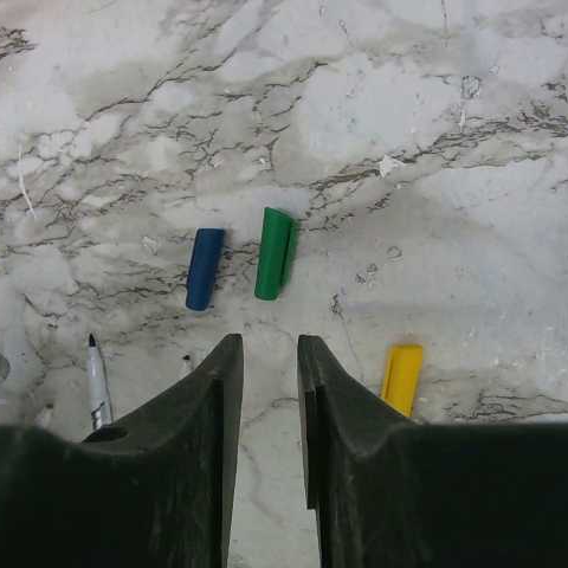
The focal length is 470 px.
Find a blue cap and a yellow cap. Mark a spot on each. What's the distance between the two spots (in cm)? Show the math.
Blue cap: at (210, 239), depth ≈ 21.6 cm
Yellow cap: at (404, 361), depth ≈ 20.2 cm
Offset across the image ≈ 10.2 cm
Depth offset = 21.6 − 20.2 = 1.4 cm
Straight-line distance = √(offset across the image² + depth offset²) = √(10.2² + 1.4²) = 10.3 cm
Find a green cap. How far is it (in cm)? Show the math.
Location: (281, 227)
Edges: (271, 299), (281, 213)
Apparent span = √((281 − 271)² + (299 − 213)²) = 87 px
Physical span ≈ 3.9 cm
Distance from the camera = focal length × physical span / apparent span = 470 × 3.9 / 87 = 21.1 cm
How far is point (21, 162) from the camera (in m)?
0.248
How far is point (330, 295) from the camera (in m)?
0.215
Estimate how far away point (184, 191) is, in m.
0.225
